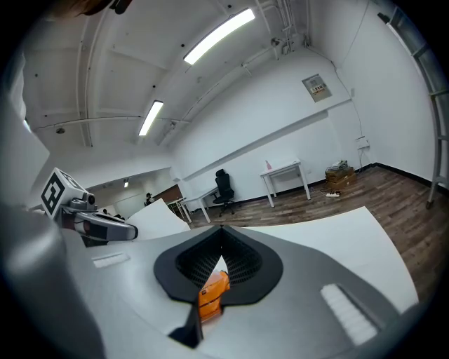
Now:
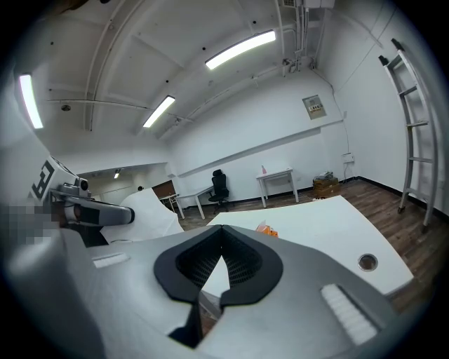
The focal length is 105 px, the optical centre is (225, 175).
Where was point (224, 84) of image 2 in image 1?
[213, 78]
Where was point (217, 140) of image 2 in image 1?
[216, 138]
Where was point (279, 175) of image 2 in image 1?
[286, 170]
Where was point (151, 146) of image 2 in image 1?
[153, 152]
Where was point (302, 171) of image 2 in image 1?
[312, 162]
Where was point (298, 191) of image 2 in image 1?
[309, 185]
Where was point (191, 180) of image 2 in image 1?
[196, 182]
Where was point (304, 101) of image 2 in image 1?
[305, 82]
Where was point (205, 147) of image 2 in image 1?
[204, 147]
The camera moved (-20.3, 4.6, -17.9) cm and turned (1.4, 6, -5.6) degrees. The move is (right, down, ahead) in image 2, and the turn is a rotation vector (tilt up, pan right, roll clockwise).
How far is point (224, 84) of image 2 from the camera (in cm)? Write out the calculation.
Match in image 1: (213, 78)
Lens distortion: too large to triangulate
Depth by eye ≈ 200.8 cm
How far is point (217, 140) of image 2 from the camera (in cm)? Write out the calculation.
Match in image 1: (216, 138)
Lens distortion: small
Without the rotation = (216, 138) rotated by (-1.4, -6, 5.6) degrees = (208, 139)
Disparity in x = 208 − 217 = -9 px, too small to triangulate
Depth by eye ≈ 277.9 cm
